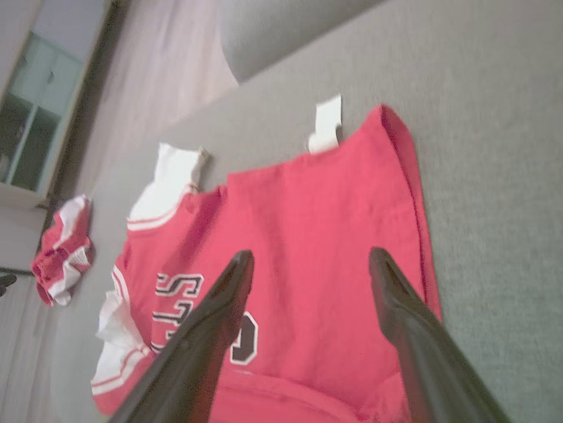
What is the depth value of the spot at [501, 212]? 156 millimeters
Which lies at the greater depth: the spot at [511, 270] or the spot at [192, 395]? the spot at [511, 270]
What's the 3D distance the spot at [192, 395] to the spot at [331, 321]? 147 millimeters
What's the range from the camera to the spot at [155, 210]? 397 millimeters
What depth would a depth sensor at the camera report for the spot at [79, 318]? 483 millimeters
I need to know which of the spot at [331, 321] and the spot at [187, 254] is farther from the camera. the spot at [187, 254]
